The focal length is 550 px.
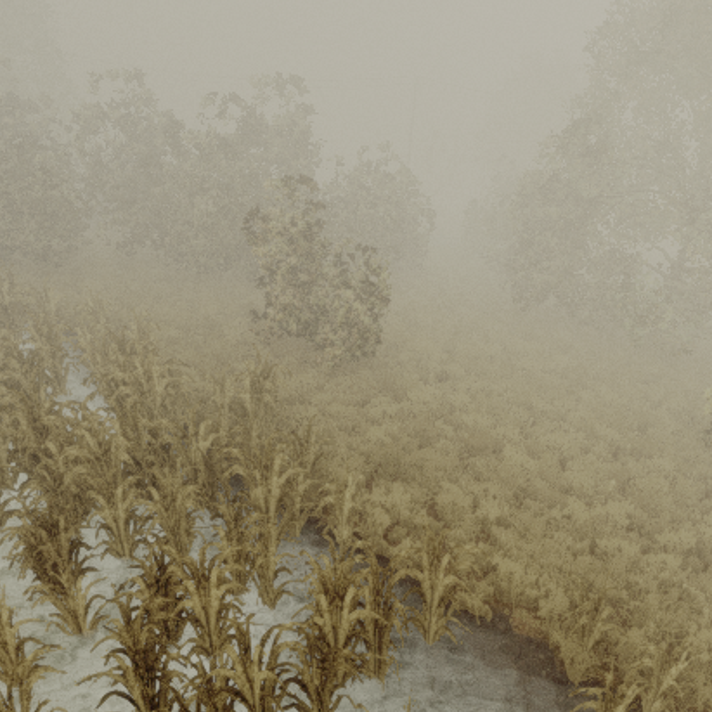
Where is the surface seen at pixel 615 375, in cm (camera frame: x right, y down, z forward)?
(736, 54, 1488)

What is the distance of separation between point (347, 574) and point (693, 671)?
399cm

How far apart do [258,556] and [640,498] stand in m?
6.32

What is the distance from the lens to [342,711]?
5.71 m

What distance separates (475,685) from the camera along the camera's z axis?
5884 millimetres

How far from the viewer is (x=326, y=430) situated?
10252mm

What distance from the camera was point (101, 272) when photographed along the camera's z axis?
22.3 metres

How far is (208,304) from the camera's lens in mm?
18224

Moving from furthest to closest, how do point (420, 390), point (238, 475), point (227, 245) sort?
1. point (227, 245)
2. point (420, 390)
3. point (238, 475)

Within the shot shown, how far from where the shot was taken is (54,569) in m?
6.92

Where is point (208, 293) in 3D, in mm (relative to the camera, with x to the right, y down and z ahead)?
(-4900, -2056, 19940)

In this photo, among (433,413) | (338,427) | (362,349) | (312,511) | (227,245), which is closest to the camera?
(312,511)

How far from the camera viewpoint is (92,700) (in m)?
6.00

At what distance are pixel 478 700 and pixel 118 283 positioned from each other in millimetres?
18556

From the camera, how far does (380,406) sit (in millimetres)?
11613

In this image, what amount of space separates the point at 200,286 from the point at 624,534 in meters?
16.9

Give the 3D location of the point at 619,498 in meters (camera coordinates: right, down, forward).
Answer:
(4.70, 2.53, 9.23)

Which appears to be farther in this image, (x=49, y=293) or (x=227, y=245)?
(x=227, y=245)

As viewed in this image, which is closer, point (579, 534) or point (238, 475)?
point (579, 534)

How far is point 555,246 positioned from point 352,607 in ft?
54.5

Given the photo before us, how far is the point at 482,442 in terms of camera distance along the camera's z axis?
33.8 ft

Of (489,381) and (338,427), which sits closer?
(338,427)

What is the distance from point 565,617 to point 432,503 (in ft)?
9.72
